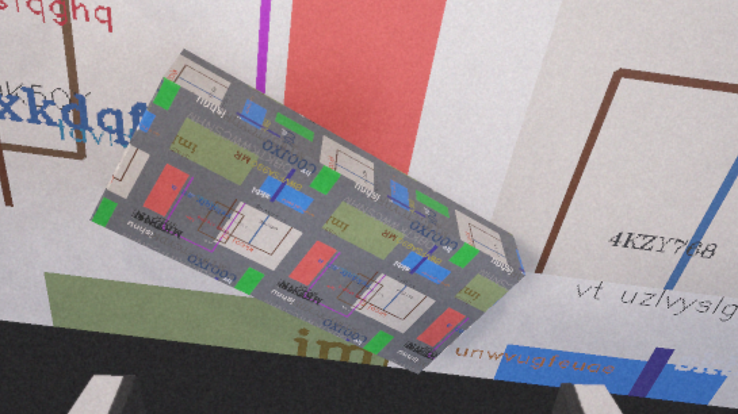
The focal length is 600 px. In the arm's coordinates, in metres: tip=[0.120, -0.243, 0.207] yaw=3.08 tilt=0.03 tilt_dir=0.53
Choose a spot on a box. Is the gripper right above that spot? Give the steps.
Box: at (304, 218)
Going straight down, the gripper lands at: (359, 123)
Gap right in the picture ≈ -0.017 m
Gap up in the picture ≈ -0.023 m
Picture right, in the arm's axes = (cos(yaw), sin(yaw)) = (cos(3.08), sin(3.08)) = (-0.998, 0.062)
Picture up, in the arm's axes = (-sin(yaw), cos(yaw)) = (-0.062, -0.998)
Move = gap right × picture right + gap up × picture up = -0.017 × (-0.998, 0.062) + (-0.023) × (-0.062, -0.998) = (0.018, 0.022) m
Goal = tip + move = (0.120, -0.243) + (0.018, 0.022) = (0.138, -0.221) m
Distance to move = √(0.018² + 0.022²) = 0.028 m
Lined up (within 0.02 m)? 0.028 ≥ 0.02, so no
